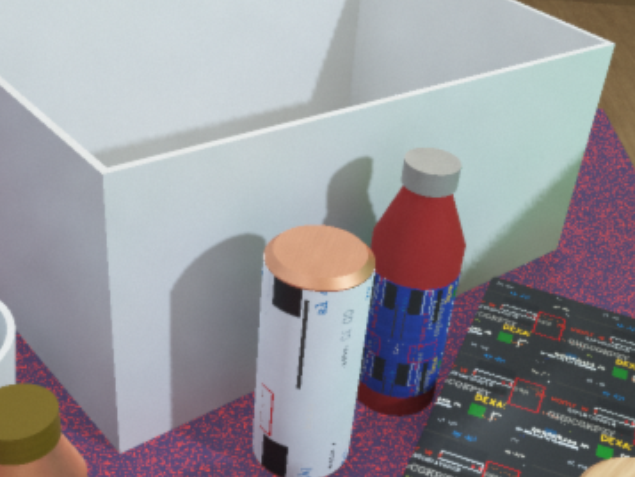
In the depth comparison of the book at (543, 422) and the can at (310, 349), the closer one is the can.
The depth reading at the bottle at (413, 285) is 47 centimetres.
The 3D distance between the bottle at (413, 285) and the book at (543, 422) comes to 11 centimetres.
